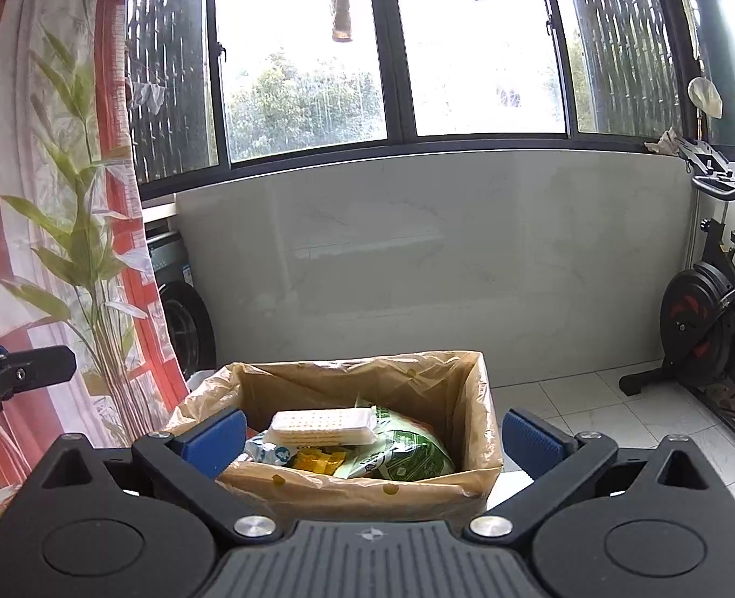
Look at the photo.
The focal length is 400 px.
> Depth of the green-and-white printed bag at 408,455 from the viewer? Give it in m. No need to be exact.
~0.34 m
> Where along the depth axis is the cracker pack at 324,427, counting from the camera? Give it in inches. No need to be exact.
~14 in
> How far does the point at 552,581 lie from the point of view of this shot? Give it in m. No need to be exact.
~0.04 m
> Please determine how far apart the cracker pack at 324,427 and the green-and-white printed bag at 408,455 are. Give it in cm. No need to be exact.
~8 cm
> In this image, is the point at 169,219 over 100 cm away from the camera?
Yes
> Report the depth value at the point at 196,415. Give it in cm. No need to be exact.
~38 cm
